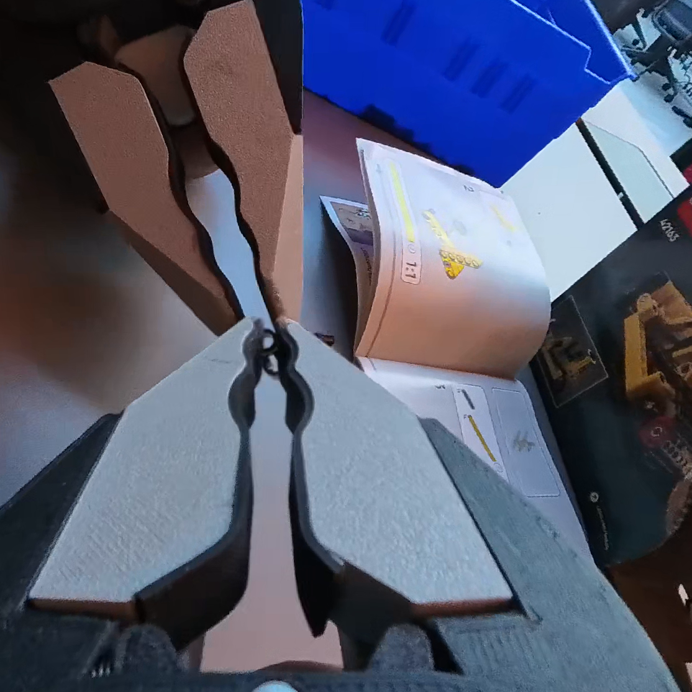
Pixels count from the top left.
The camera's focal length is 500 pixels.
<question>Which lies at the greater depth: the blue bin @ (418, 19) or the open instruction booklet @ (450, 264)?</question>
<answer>The blue bin.</answer>
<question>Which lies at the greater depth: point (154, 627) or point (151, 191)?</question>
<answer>Point (151, 191).</answer>
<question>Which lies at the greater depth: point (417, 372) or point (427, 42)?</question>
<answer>Point (427, 42).</answer>
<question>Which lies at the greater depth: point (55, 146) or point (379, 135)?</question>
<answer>Point (379, 135).</answer>
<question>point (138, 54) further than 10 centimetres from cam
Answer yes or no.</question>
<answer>Yes.</answer>
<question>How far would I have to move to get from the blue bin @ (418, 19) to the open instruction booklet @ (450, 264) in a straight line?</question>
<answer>Around 17.6 centimetres.</answer>
